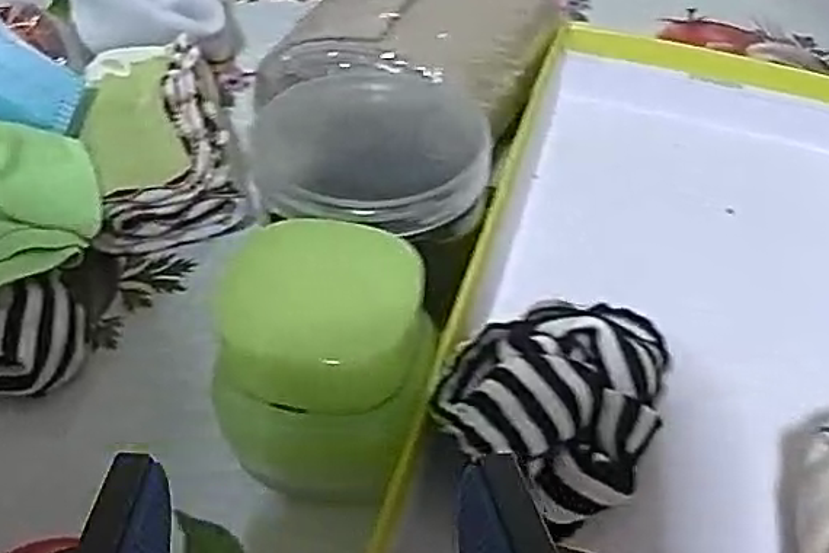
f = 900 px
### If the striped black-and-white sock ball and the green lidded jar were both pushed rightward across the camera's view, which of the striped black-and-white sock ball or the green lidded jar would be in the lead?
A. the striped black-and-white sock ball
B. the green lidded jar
A

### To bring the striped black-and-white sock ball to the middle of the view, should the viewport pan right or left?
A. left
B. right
B

